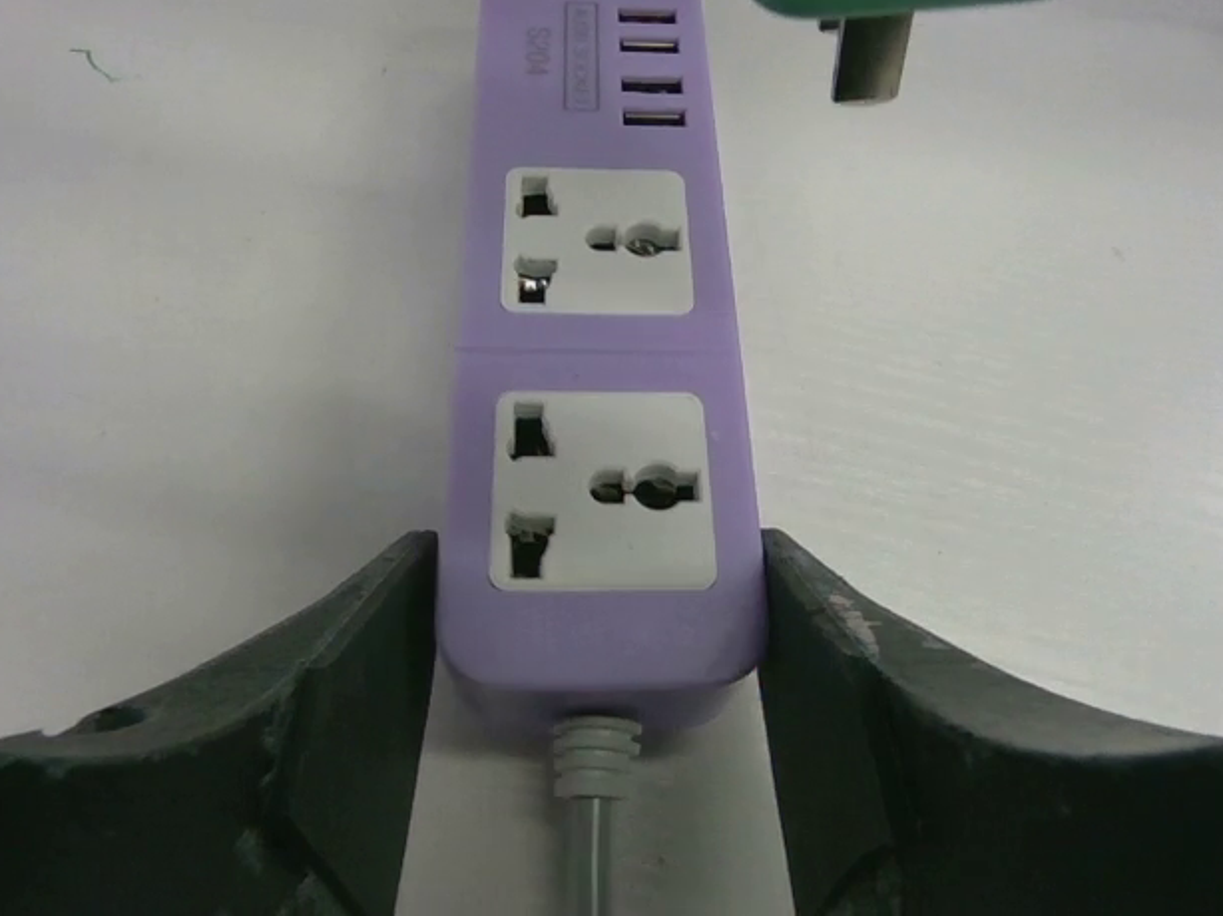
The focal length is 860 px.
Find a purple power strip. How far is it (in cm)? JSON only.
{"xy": [600, 359], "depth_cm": 14.4}
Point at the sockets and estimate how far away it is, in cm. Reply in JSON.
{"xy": [600, 243], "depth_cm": 16.0}
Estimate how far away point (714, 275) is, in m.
0.153
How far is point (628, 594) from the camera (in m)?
0.126
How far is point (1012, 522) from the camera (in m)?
0.171
